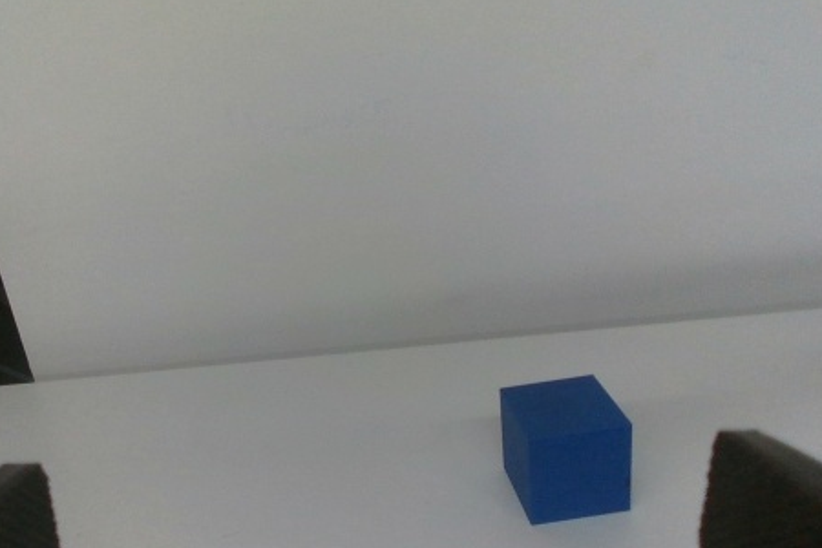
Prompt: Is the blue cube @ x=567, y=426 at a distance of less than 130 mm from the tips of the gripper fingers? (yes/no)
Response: No

